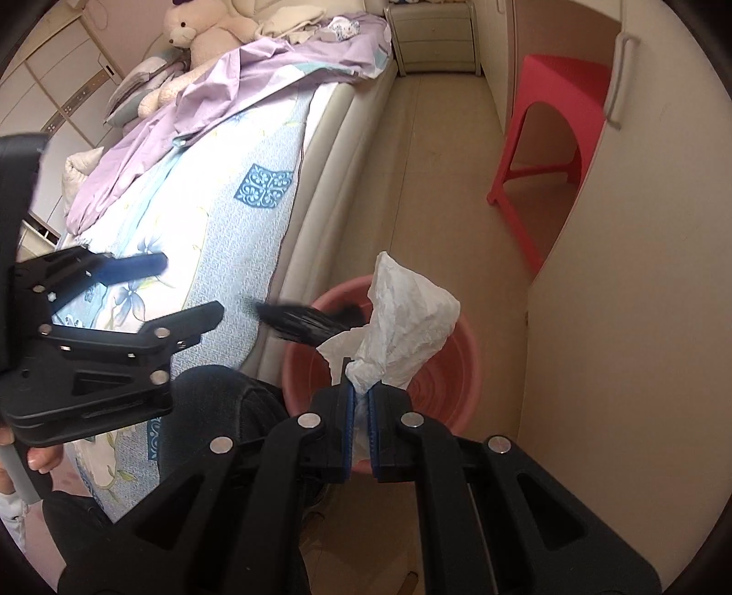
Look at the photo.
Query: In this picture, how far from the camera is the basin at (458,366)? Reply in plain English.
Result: Looks like 381 millimetres.
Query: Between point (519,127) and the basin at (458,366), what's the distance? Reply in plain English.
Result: Roughly 498 millimetres.
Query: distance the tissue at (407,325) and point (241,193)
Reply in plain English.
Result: About 428 millimetres, straight-line.
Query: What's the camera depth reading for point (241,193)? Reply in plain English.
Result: 436 millimetres.
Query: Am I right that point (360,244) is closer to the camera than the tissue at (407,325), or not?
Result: No
